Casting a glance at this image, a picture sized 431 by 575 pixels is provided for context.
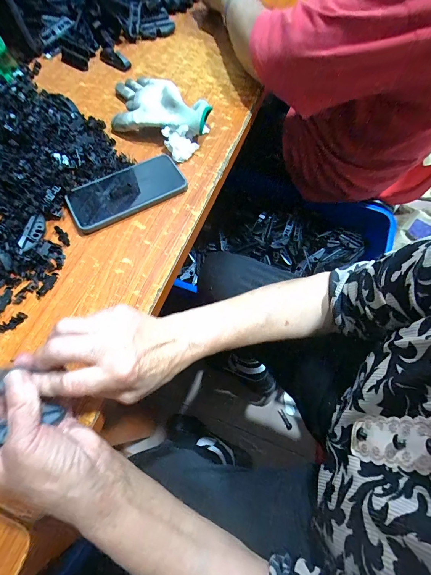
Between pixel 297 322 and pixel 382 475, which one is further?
pixel 297 322

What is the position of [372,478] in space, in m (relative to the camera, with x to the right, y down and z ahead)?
(0.129, 0.157, 0.235)

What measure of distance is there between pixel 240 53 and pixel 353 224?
0.544 metres

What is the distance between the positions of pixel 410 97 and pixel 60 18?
27.91 inches

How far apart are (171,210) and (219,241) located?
1.379 ft

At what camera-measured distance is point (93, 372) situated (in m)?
0.241

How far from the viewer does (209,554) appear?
246 millimetres

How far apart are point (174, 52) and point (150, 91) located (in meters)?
0.188

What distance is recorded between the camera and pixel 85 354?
239 mm

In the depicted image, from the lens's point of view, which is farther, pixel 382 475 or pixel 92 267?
pixel 92 267

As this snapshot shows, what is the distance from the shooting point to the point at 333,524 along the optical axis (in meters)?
0.256

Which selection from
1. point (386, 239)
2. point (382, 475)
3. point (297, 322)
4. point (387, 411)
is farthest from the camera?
point (386, 239)

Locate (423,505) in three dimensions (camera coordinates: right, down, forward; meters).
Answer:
(0.141, 0.147, 0.193)

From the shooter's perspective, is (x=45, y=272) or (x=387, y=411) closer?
(x=387, y=411)

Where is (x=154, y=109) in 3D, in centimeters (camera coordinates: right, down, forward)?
(-9.9, -28.9, 46.4)

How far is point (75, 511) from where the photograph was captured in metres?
0.211

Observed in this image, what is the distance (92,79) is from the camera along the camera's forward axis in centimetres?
54.4

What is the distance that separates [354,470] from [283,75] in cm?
59.0

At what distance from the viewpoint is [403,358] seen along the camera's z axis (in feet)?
0.850

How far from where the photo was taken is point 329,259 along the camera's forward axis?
0.799 meters

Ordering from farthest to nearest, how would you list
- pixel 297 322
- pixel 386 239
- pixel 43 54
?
1. pixel 386 239
2. pixel 43 54
3. pixel 297 322

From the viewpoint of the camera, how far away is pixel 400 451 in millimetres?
229

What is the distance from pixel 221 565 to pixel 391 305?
283 mm
